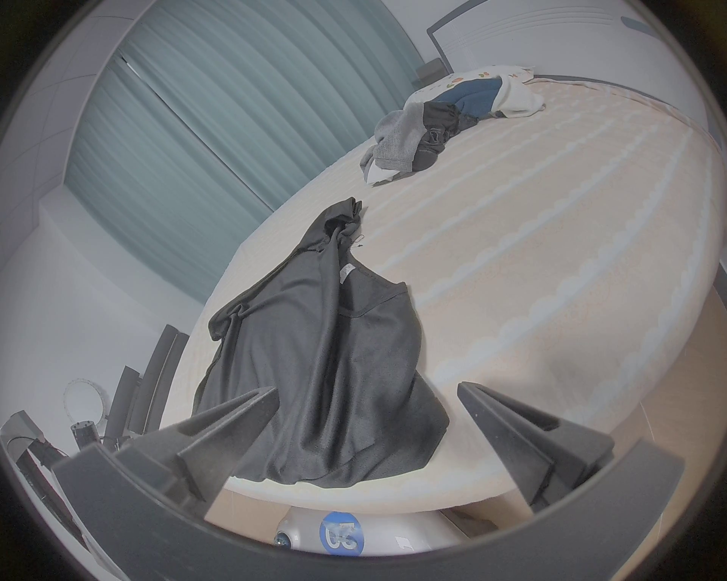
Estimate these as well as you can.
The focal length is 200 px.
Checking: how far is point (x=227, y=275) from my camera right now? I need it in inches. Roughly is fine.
The distance between the lens and point (x=227, y=275) is 37 inches.

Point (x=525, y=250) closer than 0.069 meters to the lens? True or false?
False

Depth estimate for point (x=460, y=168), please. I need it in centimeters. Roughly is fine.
Point (x=460, y=168) has a depth from the camera of 28 centimeters.

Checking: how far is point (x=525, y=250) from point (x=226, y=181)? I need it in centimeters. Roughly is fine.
Taking depth into account, point (x=525, y=250) and point (x=226, y=181) are 189 centimeters apart.

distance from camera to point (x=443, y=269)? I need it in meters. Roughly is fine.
Relative to the camera, point (x=443, y=269) sits at a depth of 0.19 meters.

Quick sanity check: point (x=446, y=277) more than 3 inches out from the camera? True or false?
True

